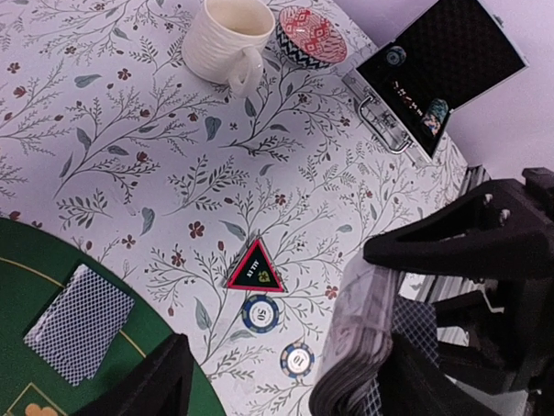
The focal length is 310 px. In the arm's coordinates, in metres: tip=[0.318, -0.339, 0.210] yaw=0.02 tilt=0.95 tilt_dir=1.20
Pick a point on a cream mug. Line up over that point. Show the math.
Cream mug: at (222, 35)
Going straight down, the gripper lands at: (284, 350)
Error right in the image ≈ -0.009 m
Error up in the image ≈ 0.281 m
Image right, in the arm's axes = (cos(yaw), sin(yaw)) = (cos(0.02), sin(0.02)) = (1.000, 0.020)
Image up, in the arm's axes = (-sin(yaw), cos(yaw)) = (-0.020, 1.000)
Move = error right · image right + error up · image up = -0.009 · (1.000, 0.020) + 0.281 · (-0.020, 1.000) = (-0.015, 0.281) m
New position = tip + move = (0.318, -0.339) + (-0.015, 0.281) = (0.303, -0.058) m
Length of the move = √((-0.015)² + 0.281²) = 0.281 m
Lined up to begin with (within 0.02 m)? 0.281 ≥ 0.02, so no
